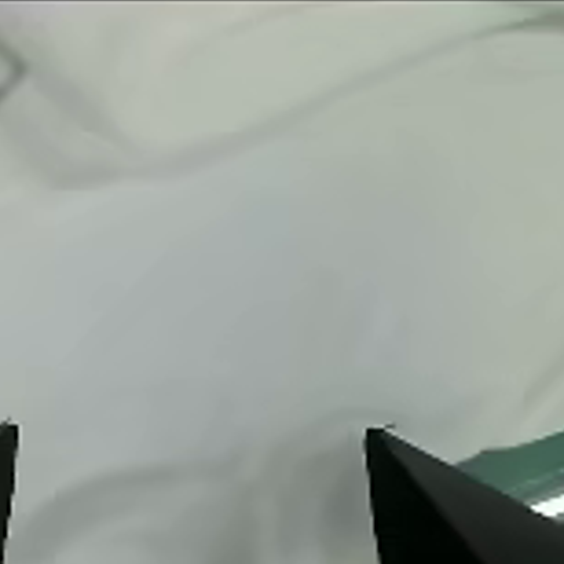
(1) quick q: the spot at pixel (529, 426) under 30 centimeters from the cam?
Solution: No
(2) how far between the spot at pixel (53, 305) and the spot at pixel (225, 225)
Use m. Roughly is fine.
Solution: Around 0.06 meters
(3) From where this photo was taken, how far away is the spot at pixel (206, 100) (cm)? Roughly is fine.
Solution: Around 24 centimeters
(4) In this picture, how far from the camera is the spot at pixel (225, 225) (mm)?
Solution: Around 267 millimeters
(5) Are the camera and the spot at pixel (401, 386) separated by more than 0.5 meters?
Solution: No
